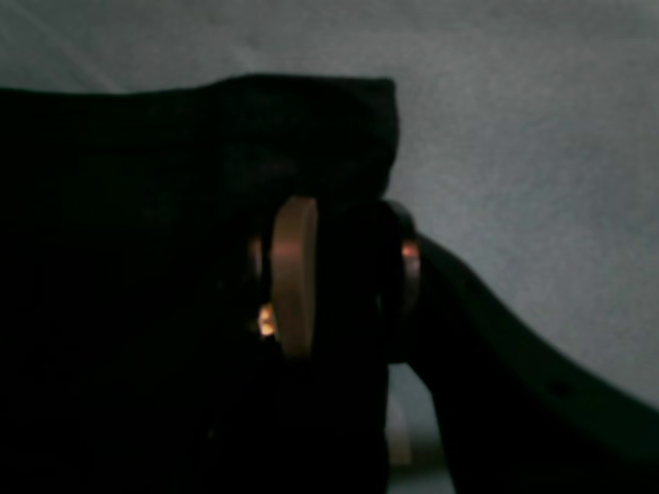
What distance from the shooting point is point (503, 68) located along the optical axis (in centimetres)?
10.2

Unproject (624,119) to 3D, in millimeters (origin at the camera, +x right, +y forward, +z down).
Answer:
(79, 97, -34)

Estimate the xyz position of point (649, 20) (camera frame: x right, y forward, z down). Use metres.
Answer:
(0.085, 0.095, -0.060)

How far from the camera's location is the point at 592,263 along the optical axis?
99mm

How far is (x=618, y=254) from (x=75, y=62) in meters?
0.17

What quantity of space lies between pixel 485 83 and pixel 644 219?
0.185ft

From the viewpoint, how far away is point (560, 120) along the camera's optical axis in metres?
0.10

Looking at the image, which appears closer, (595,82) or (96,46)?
(595,82)

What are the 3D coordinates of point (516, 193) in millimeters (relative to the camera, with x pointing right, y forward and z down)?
(52, 102, -15)

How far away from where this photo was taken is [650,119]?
0.10 meters

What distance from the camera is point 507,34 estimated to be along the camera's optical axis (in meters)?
0.10

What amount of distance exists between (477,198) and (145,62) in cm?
11.1

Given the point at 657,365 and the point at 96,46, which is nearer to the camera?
the point at 657,365

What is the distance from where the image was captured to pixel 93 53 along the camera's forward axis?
124 millimetres

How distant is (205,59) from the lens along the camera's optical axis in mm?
118

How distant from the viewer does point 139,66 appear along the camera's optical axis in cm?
12.2

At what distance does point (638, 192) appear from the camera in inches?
3.81

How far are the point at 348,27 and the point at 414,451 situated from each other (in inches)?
4.80
